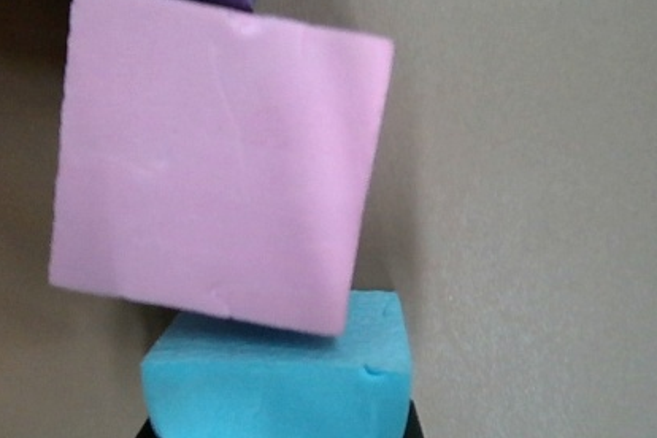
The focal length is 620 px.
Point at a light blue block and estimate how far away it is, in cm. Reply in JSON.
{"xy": [280, 424], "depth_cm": 12.6}
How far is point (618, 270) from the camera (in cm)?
17.7
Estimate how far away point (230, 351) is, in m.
0.126
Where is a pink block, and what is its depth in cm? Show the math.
Position in the image: (219, 130)
Edge pixels: (62, 133), (365, 188)
Size in the image = sqrt((365 - 62)^2 + (188 - 133)^2) = 308 px
Real size ≈ 5.8 cm
Depth = focal length * real size / size in the image = 620 * 5.8 / 308 = 11.7 cm
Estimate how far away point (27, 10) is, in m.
0.170
